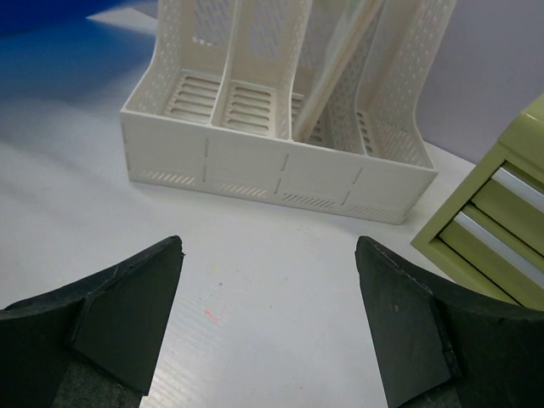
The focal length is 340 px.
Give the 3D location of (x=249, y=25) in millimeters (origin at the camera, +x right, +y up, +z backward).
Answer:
(-42, 251, -471)

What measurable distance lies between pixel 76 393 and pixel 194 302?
219 millimetres

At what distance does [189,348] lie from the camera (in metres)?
0.26

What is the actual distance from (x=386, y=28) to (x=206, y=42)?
0.859 feet

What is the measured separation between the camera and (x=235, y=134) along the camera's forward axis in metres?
0.32

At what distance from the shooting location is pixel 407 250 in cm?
38.6

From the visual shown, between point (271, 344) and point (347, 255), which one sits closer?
point (271, 344)

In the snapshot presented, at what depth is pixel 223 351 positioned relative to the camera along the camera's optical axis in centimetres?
26.7

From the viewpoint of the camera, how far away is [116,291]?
91 mm

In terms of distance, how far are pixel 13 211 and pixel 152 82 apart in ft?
0.64

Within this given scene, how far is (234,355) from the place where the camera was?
267 millimetres

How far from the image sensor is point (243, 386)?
0.25 meters

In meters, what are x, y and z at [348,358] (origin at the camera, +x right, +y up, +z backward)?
(0.060, -0.134, -0.286)

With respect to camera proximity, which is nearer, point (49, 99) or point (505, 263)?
point (505, 263)

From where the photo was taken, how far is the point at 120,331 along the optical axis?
0.09 m

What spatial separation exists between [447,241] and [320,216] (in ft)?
0.48
